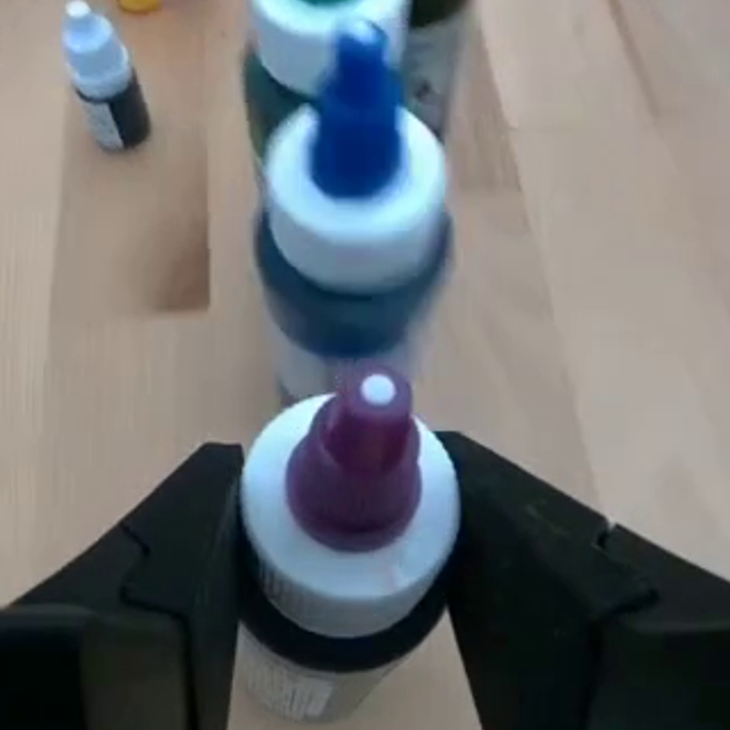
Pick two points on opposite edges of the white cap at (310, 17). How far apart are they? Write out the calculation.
Physical span: about 2.7 cm
Opposite edges: (254, 20), (407, 12)
Apparent span = sqrt((407 - 254)^2 + (20 - 12)^2) = 153 px
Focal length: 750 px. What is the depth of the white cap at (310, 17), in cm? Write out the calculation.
Distance from the camera = focal length * physical span / apparent span = 750 * 2.7 / 153 = 13.2 cm
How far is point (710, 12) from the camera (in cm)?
24.8
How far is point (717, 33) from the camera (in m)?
0.24
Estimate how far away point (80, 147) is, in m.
0.24
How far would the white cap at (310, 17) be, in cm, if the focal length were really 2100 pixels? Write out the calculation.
Distance from the camera = focal length * physical span / apparent span = 2100 * 2.7 / 153 = 37.1 cm
